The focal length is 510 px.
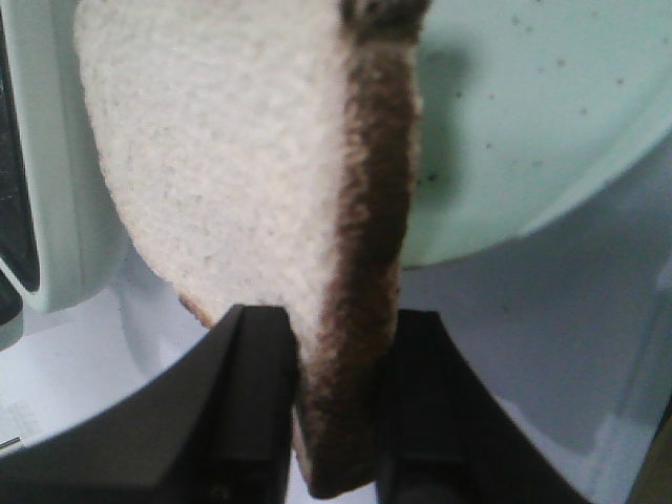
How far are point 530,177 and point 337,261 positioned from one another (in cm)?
5.1

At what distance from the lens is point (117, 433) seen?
70 mm

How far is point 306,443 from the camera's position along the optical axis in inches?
4.01

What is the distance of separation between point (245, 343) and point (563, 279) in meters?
0.071

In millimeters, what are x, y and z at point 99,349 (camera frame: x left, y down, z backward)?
(162, 82, -354)

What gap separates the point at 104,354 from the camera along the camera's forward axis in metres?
0.349

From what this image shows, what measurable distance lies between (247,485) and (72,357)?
1.261 ft

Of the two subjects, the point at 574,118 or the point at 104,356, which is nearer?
the point at 574,118

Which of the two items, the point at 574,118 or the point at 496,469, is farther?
the point at 574,118

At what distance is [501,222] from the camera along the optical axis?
0.116m

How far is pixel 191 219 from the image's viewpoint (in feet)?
0.419

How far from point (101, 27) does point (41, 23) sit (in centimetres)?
6.6

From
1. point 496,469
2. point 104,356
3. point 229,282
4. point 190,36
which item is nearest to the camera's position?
point 496,469

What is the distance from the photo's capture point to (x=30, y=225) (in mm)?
197

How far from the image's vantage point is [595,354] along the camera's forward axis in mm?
115

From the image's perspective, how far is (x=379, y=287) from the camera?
8.4cm

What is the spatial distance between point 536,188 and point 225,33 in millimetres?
69

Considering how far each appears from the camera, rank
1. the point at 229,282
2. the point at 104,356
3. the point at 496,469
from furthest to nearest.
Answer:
the point at 104,356 > the point at 229,282 > the point at 496,469

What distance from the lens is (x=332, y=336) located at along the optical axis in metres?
0.088

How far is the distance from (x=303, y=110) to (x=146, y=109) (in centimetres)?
6.1

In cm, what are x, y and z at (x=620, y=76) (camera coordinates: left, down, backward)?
(-5.1, -2.7, -9.3)

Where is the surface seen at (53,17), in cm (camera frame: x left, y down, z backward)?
(9.6, -7.1, -17.5)

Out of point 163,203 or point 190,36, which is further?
point 163,203
